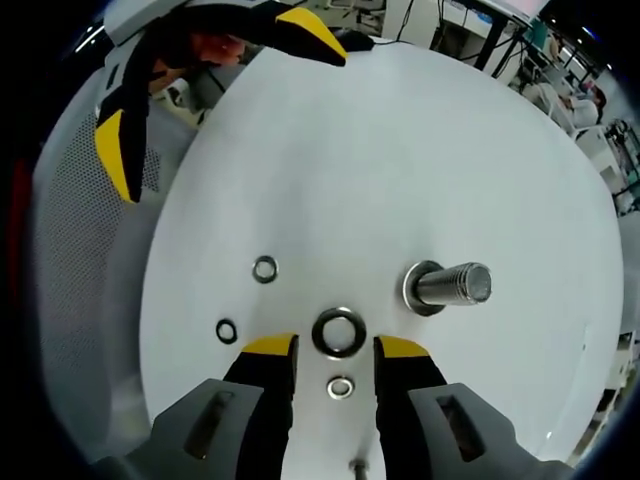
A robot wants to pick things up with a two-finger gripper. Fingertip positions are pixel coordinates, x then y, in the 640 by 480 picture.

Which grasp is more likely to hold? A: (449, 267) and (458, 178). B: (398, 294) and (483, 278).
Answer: B

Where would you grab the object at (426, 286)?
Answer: [[437, 250], [441, 324]]

